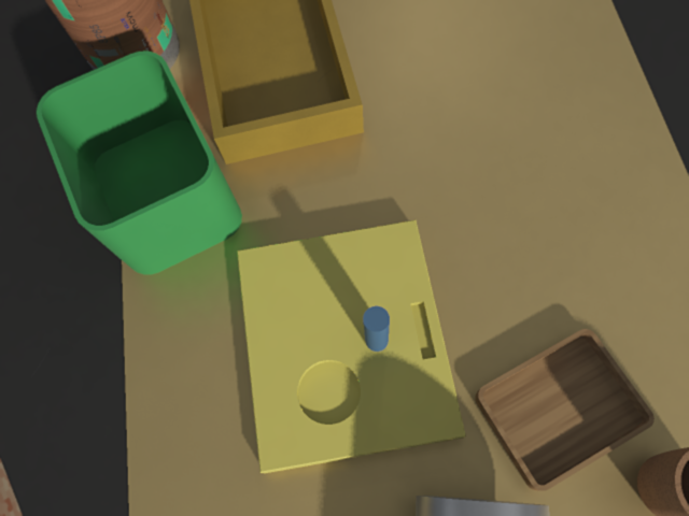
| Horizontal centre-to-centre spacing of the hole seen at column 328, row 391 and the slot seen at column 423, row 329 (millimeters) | 56 millimeters |
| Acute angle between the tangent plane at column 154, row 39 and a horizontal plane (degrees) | 90 degrees |
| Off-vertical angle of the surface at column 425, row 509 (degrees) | 27 degrees |
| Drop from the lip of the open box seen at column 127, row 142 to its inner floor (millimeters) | 58 millimeters |
